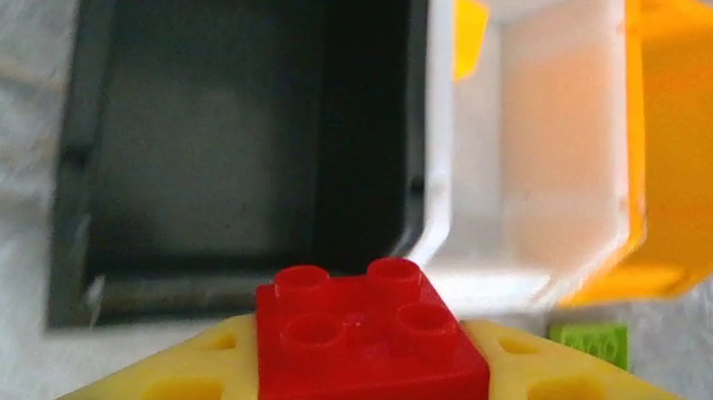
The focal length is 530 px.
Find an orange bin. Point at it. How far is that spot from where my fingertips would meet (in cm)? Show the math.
Where the fingertips would meet: at (368, 354), depth ≈ 9.3 cm
Orange bin: at (685, 168), depth ≈ 34.3 cm
Forward = object depth - fingertip depth = 34.3 - 9.3 = 25.0 cm
Right of the fingertips ≈ 21.0 cm
Down from the fingertips ≈ -2.6 cm
Total distance = sqrt(forward^2 + right^2 + down^2) = sqrt(25.0^2 + 21.0^2 + (-2.6)^2) = 32.8 cm
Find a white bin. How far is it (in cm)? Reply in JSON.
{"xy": [531, 262], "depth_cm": 29.3}
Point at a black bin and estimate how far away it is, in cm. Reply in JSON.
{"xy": [76, 102], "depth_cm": 14.4}
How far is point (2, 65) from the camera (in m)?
0.202
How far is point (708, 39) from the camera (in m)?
0.334
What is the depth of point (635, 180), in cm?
25.8
